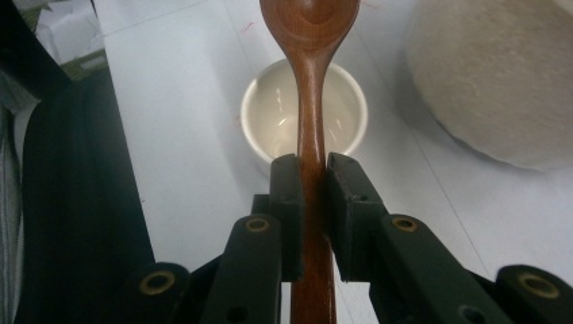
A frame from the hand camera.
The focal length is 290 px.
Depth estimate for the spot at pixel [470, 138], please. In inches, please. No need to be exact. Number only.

7

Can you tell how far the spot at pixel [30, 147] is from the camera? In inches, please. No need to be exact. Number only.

12

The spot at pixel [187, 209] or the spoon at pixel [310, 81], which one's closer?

spoon at pixel [310, 81]

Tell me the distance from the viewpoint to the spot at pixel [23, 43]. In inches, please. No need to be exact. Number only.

14

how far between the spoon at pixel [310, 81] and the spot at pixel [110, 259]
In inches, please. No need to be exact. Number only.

11

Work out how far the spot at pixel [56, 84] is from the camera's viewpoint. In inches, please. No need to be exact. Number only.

17

